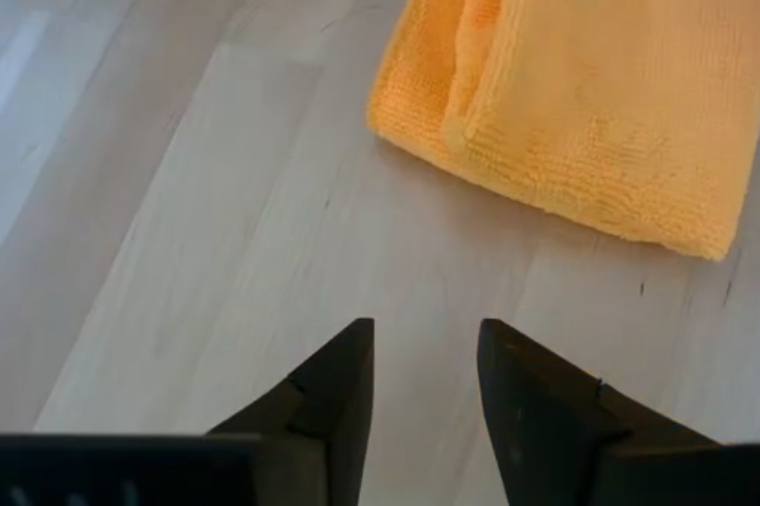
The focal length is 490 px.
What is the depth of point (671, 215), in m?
0.139
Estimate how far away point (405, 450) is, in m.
0.148
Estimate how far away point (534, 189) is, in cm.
14.5
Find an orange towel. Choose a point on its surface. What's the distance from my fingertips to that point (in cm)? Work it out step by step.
Where the fingertips would meet: at (430, 346), depth ≈ 11.0 cm
Orange towel: at (573, 91), depth ≈ 14.3 cm
Forward = object depth - fingertip depth = 14.3 - 11.0 = 3.3 cm
Right of the fingertips ≈ 4.5 cm
Down from the fingertips ≈ -6.9 cm
Straight-line distance = √(forward² + right² + down²) = √(3.3² + 4.5² + (-6.9)²) = 8.9 cm
